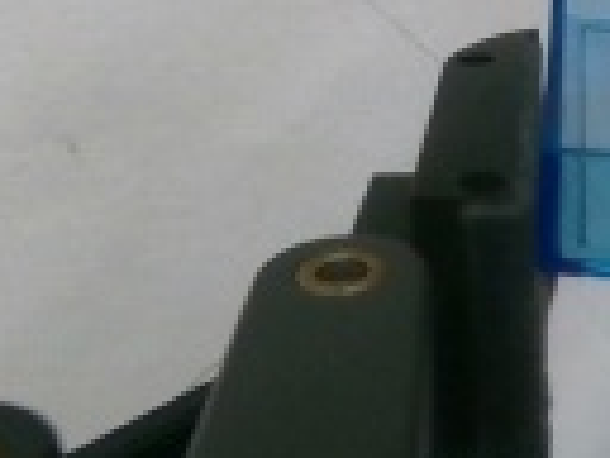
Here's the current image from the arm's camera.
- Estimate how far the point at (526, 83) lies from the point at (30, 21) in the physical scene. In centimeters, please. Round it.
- 13 centimeters
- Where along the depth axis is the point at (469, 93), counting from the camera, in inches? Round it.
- 4 inches
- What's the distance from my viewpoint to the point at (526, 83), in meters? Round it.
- 0.10 meters
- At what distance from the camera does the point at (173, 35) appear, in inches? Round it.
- 8 inches
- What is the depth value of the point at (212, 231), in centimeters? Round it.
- 19 centimeters
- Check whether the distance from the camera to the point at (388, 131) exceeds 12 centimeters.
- yes
